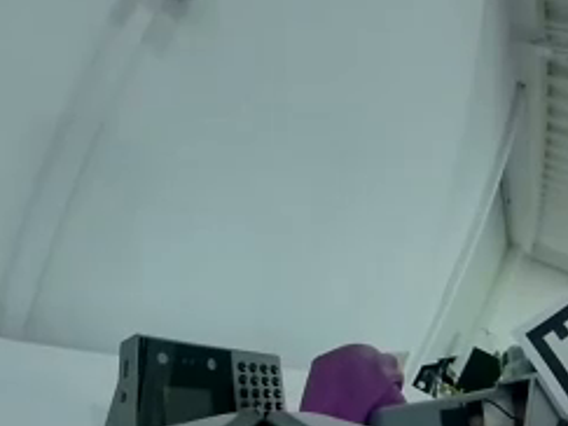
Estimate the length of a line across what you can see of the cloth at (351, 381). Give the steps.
Real span: about 8.2 cm
Edges: (310, 373), (406, 392)
Span in pixels = sqrt((406 - 310)^2 + (392 - 373)^2) = 98 px
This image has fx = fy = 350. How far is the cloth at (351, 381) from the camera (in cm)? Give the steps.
Distance from the camera = focal length * real span / span in pixels = 350 * 8.2 / 98 = 29.3 cm
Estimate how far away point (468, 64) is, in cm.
109.2
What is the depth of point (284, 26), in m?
0.51
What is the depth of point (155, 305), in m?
0.53
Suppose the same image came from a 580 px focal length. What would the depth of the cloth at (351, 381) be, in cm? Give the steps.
Distance from the camera = focal length * real span / span in pixels = 580 * 8.2 / 98 = 48.5 cm
